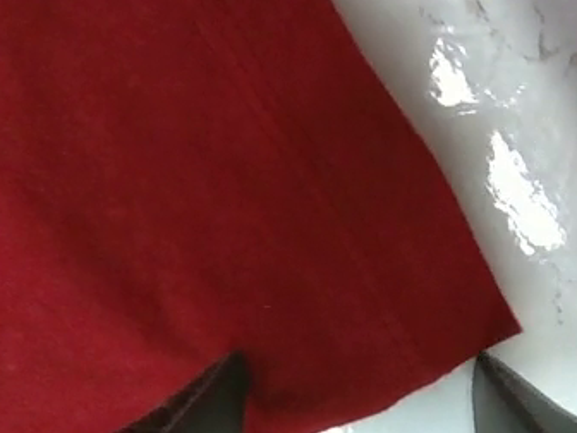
Operator: What is the true 3D distance from point (12, 196) to point (488, 54)? A rough figure will do. Tell me briefly.
Robot: 10 cm
Operator: What's the distance from my viewpoint to point (491, 256)? A rough figure will do. Tell me briefly.
Robot: 14 cm or so.
Operator: Is point (139, 71) less than 30 cm out from the lens?
Robot: yes
Operator: Can you tell how far point (12, 196) is from the camera? A rough figure will do. Tell me briefly.
Robot: Depth: 15 cm.
Operator: Estimate the camera's range to point (488, 54). A rough figure will do. Tell me briefly.
Robot: 13 cm, roughly.
